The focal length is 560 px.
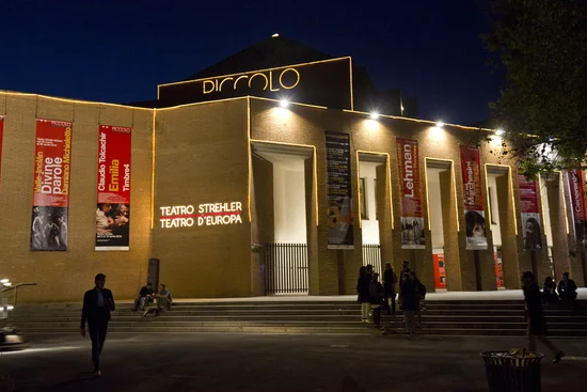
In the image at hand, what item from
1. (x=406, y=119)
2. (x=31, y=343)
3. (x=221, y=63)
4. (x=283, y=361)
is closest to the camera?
(x=283, y=361)

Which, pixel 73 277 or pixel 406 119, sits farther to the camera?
pixel 406 119

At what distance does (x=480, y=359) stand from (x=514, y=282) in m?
19.3

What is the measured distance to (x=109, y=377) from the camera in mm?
8862

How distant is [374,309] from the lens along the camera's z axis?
15.5m

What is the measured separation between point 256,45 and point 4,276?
59.6ft

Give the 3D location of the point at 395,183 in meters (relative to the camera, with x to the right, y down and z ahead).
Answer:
(4.76, -0.60, 26.06)

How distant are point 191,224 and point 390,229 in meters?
8.95

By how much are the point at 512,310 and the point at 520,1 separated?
9519 mm

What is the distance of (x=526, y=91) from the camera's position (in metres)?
10.7

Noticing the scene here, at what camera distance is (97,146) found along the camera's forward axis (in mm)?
23794

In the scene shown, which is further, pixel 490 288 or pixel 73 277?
pixel 490 288

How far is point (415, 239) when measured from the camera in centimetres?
2586

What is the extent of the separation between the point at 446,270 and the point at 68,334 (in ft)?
57.5

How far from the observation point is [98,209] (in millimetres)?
23334

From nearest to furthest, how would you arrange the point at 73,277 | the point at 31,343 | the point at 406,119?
the point at 31,343
the point at 73,277
the point at 406,119

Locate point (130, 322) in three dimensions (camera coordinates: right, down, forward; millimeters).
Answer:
(-5294, 4095, 18105)

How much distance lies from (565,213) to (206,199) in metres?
19.8

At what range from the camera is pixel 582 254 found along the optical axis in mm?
30840

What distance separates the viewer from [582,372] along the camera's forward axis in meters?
8.82

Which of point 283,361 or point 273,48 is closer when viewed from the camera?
point 283,361

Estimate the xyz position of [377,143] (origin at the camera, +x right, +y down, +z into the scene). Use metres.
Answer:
(3.92, -2.45, 26.07)

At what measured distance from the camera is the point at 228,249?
22.7 meters
